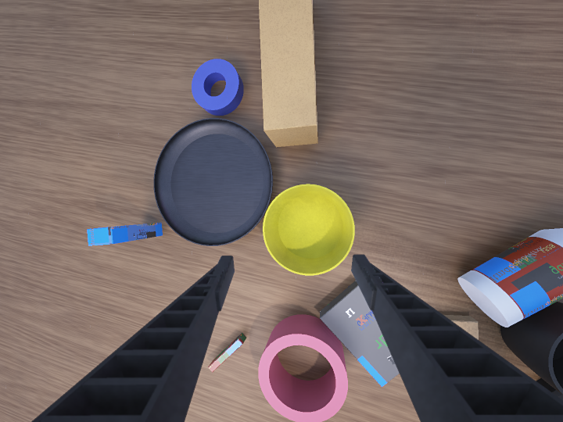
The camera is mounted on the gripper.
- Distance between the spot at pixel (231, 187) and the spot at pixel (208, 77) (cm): 15.1
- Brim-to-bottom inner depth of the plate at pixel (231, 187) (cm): 1.5
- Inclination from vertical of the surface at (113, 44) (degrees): 90
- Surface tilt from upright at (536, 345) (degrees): 1
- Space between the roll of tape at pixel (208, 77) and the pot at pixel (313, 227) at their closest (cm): 14.5
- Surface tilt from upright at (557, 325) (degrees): 0
